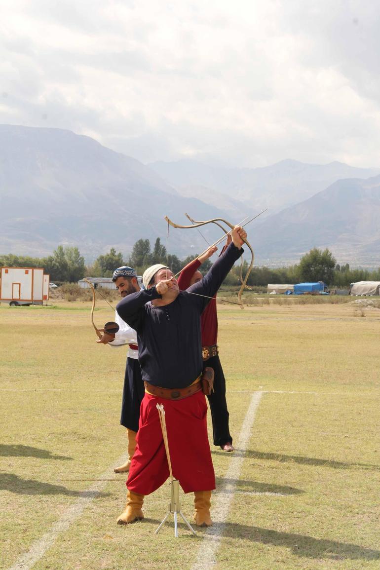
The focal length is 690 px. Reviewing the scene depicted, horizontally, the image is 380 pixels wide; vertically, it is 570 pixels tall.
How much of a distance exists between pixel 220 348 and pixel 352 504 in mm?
16752

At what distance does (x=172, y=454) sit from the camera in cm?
520

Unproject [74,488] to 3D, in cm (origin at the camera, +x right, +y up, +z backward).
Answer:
(-104, -183, -618)

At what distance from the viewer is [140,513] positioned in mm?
5270

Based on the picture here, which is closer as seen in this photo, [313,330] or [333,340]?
[333,340]

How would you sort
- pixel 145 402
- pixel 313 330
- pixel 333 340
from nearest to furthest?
pixel 145 402 → pixel 333 340 → pixel 313 330

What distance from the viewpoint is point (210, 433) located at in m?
8.98

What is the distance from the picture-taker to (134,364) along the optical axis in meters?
6.64

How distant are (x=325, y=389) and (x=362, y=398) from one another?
4.31ft

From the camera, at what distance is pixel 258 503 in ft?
19.1

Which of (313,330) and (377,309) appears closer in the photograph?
(313,330)

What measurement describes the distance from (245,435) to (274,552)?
413 centimetres

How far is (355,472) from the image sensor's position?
6934 mm

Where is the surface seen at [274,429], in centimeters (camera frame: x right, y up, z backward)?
(112, -191, -914)

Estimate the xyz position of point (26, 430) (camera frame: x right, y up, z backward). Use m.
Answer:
(-2.10, -1.87, -8.90)

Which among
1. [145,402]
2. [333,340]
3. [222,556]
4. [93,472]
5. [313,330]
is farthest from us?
[313,330]

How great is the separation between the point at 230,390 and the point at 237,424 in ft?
11.8

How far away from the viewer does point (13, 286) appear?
204ft

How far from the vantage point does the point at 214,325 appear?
755cm

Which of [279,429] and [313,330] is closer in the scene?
[279,429]

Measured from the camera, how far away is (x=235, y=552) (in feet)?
15.2

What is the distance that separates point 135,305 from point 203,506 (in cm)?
160

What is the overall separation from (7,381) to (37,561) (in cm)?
1007
